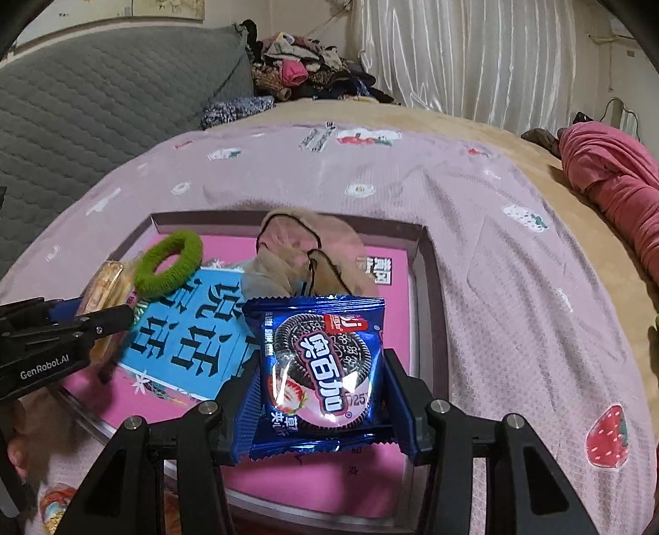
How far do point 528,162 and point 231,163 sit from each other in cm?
79.2

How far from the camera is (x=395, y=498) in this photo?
95 mm

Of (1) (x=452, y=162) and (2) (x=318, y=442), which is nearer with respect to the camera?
(2) (x=318, y=442)

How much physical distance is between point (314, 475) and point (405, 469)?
0.049m

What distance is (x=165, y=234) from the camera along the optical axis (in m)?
0.272

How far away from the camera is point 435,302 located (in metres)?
0.170

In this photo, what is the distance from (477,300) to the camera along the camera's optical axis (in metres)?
0.193

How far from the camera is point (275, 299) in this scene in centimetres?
12.2

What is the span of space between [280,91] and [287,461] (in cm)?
163.0

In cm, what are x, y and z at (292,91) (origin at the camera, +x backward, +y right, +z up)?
(-132.2, -21.4, 105.7)

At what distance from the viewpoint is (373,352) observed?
0.104m

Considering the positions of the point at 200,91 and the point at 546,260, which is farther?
the point at 200,91

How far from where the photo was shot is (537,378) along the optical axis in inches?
5.36

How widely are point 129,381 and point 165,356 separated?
0.038 m

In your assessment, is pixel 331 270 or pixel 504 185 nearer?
pixel 331 270

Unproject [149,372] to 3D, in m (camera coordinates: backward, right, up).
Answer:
(-0.150, -0.132, -0.074)

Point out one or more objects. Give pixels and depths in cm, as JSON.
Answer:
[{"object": "blue cookie packet", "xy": [319, 370], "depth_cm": 9.8}]

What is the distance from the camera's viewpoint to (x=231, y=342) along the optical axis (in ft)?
0.565
